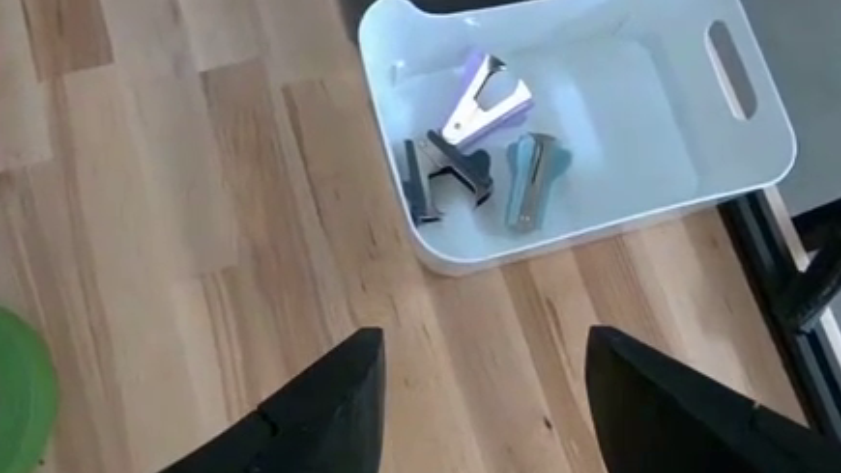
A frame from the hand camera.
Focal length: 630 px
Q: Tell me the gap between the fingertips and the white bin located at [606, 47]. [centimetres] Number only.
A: 33.0
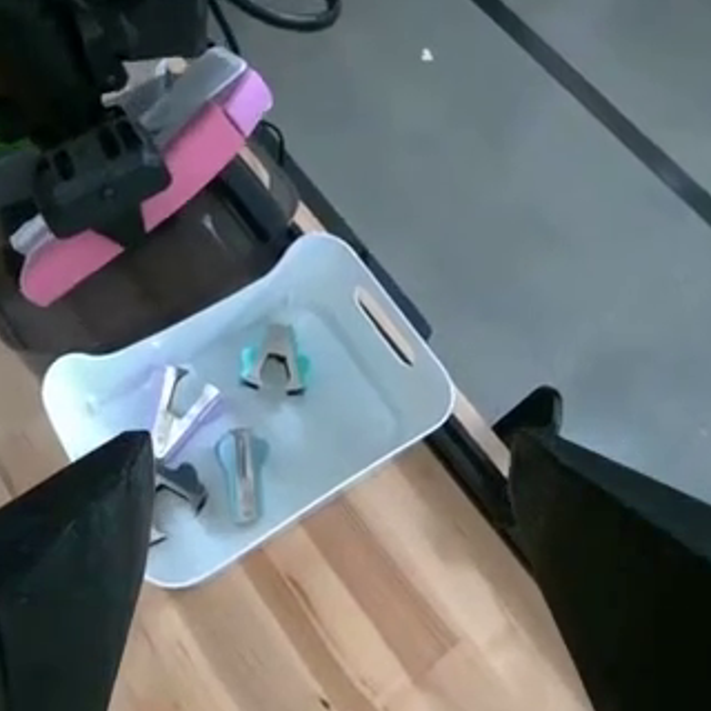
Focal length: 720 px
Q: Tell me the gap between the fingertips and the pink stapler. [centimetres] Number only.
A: 31.5
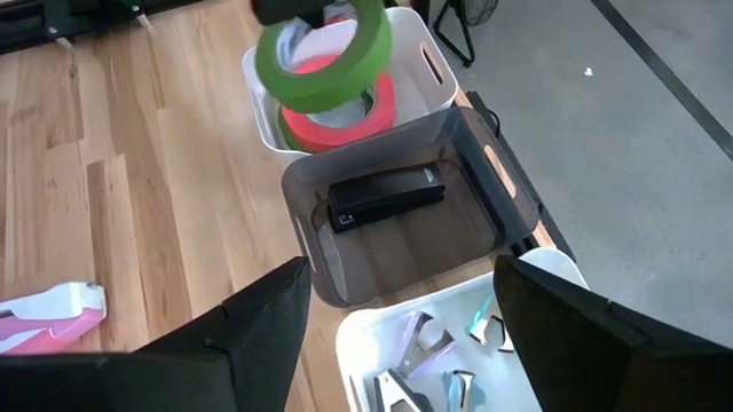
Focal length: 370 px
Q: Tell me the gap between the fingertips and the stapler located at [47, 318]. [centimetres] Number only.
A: 38.4
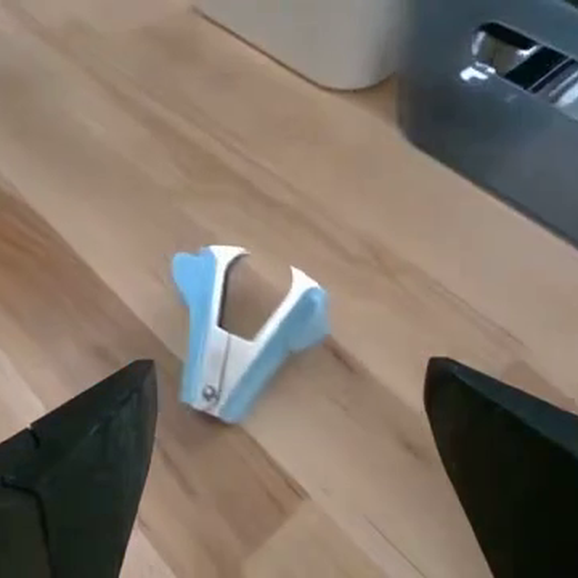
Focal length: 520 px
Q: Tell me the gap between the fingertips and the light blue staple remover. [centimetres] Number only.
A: 6.0
